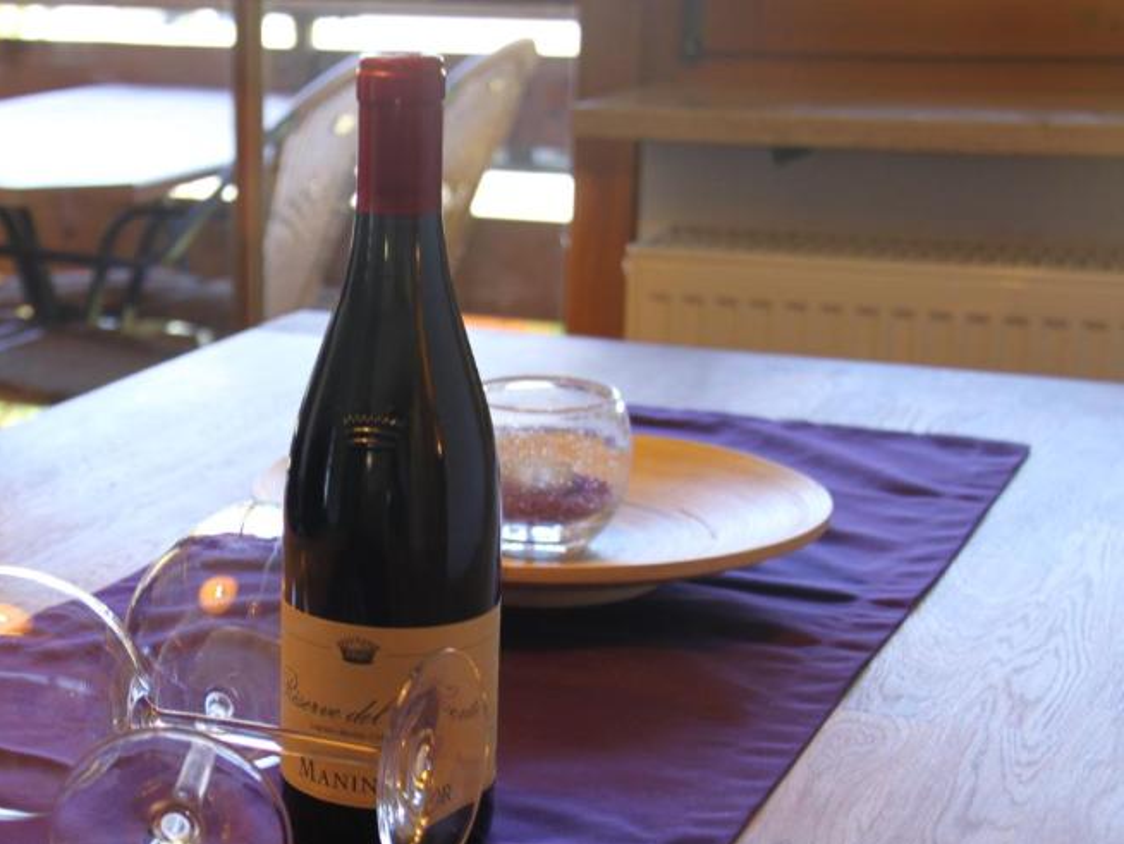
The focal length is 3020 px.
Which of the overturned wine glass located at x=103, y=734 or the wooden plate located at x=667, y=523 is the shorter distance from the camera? The overturned wine glass.
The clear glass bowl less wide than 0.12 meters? Yes.
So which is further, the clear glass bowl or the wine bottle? The clear glass bowl.
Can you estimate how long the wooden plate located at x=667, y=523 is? 0.3 meters.
